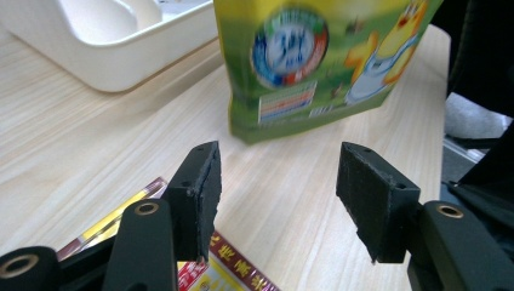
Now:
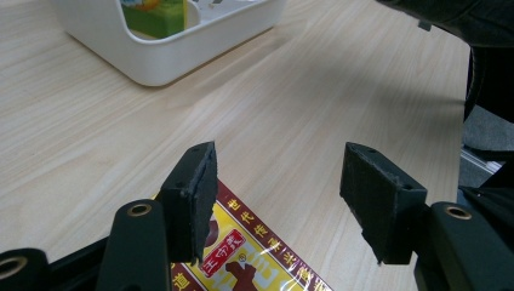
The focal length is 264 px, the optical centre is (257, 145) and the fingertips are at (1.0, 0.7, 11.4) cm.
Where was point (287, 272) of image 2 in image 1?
out of view
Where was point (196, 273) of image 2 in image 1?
out of view
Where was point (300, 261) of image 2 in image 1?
[270, 285]
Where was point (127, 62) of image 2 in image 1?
[80, 65]
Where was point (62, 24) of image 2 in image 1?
[2, 22]
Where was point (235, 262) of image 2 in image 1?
out of view
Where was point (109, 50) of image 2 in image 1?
[58, 52]
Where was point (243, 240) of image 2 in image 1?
[206, 265]
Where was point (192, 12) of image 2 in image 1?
[150, 8]
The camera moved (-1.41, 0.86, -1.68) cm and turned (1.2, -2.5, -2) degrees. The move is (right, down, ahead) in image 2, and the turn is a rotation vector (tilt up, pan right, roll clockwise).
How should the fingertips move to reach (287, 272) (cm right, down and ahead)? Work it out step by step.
Match in image 1: out of view, so can't triangulate
Depth ≈ 14.1 cm
Right of the camera = (x - centre x) * depth / focal length = (287 - 257) * 14.1 / 264 = 1.6 cm
Down from the camera = (y - centre y) * depth / focal length = (272 - 145) * 14.1 / 264 = 6.8 cm
Offset = (right, down, depth) - fingertips = (1.6, 6.8, 14.1) - (1.0, 0.7, 11.4) = (0.6, 6.1, 2.7) cm
Is that point where the fingertips would close? no
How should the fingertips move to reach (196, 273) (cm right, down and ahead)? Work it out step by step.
Match in image 1: out of view, so can't triangulate
Depth ≈ 13.1 cm
Right of the camera = (x - centre x) * depth / focal length = (196 - 257) * 13.1 / 264 = -3.0 cm
Down from the camera = (y - centre y) * depth / focal length = (273 - 145) * 13.1 / 264 = 6.4 cm
Offset = (right, down, depth) - fingertips = (-3.0, 6.4, 13.1) - (1.0, 0.7, 11.4) = (-4.0, 5.7, 1.7) cm
Is that point where the fingertips would close? no
